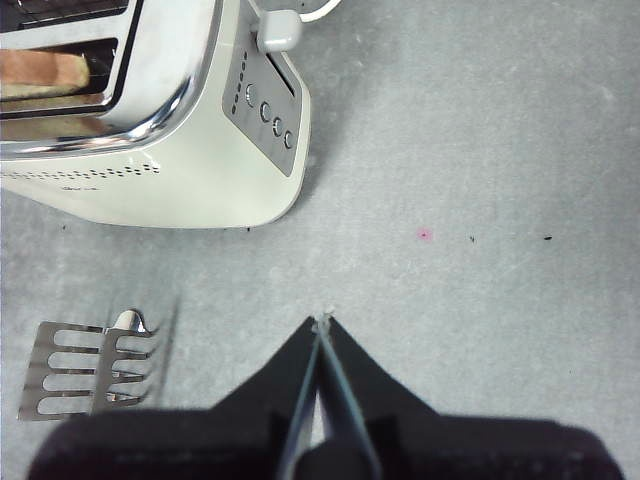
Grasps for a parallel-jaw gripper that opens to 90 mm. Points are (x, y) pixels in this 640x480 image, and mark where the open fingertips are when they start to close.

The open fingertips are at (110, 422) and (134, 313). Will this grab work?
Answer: Yes

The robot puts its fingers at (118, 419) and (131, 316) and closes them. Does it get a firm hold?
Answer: Yes

